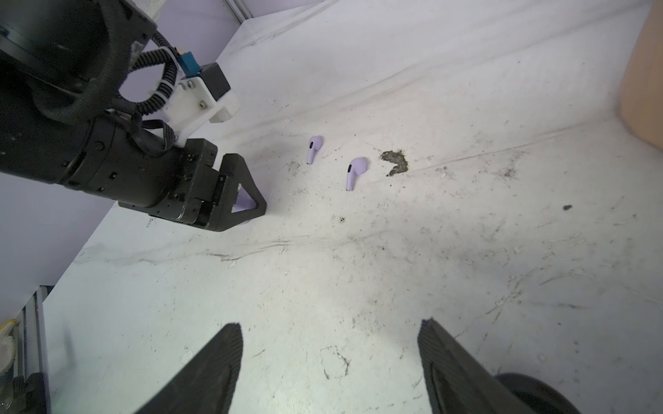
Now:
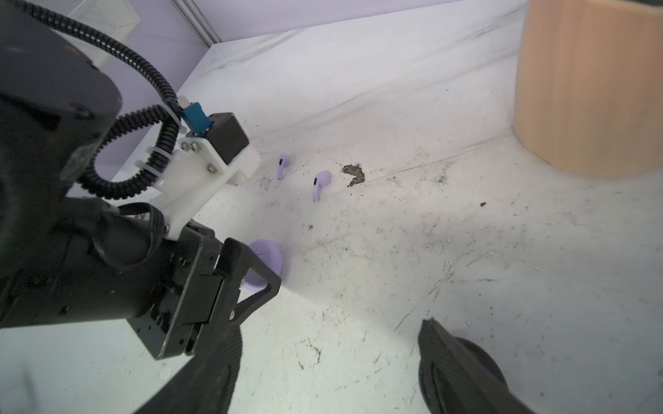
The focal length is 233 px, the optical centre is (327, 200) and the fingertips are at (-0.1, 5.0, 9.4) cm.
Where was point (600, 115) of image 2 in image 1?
out of view
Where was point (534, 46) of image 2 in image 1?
out of view
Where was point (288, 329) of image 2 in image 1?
[314, 332]
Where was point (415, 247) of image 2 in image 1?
[470, 254]
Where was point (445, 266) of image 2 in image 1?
[511, 281]
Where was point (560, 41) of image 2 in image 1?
out of view
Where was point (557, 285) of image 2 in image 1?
out of view
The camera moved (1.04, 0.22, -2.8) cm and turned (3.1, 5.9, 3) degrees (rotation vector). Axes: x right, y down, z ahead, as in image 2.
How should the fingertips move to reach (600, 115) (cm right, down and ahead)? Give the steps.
Same point in image 1: out of view, so can't triangulate
Depth by eye ≈ 12.9 cm
Right of the camera ≈ 15.2 cm
Down from the camera ≈ -4.4 cm
From the fingertips = (right, down, depth) - fingertips = (15.2, -4.4, 12.9) - (-0.1, 5.0, 9.4) = (15.3, -9.4, 3.5) cm
Would closing now pinch that exact spot? no
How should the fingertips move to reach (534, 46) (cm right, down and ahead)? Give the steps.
Same point in image 1: out of view, so can't triangulate
Depth by eye ≈ 14.1 cm
Right of the camera ≈ 12.6 cm
Down from the camera ≈ -8.8 cm
From the fingertips = (right, down, depth) - fingertips = (12.6, -8.8, 14.1) - (-0.1, 5.0, 9.4) = (12.7, -13.8, 4.7) cm
Would closing now pinch that exact spot? no
